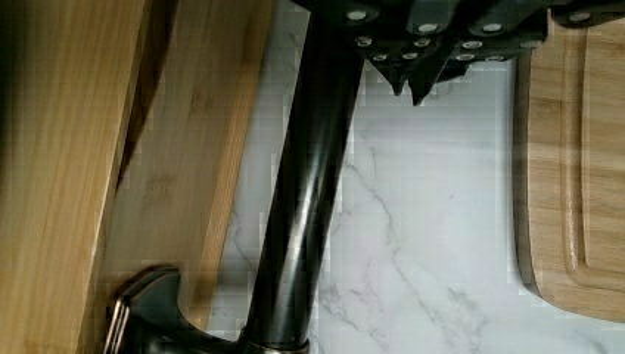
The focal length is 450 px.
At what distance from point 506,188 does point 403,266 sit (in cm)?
6.5

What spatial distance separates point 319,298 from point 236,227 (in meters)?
0.06

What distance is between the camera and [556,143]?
213 mm

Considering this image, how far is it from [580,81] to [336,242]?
138 mm

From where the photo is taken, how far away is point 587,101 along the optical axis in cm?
21.2

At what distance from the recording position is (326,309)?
0.764 feet

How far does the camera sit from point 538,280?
21.2cm

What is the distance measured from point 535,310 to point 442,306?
45 millimetres

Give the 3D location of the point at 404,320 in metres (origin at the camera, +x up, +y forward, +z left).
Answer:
(-0.075, 0.231, -0.043)

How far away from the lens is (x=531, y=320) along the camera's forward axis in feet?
0.74

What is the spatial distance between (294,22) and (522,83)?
0.12 metres

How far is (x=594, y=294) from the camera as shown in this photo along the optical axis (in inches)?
8.30

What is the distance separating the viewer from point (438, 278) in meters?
0.23

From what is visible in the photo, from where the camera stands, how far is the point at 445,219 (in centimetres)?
23.0

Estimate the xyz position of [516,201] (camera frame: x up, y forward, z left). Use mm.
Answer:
(-14, 224, -97)

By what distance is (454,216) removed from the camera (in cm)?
23.0

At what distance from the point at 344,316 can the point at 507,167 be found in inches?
4.39

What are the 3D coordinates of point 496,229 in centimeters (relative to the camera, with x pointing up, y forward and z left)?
(-2.9, 22.8, -8.8)
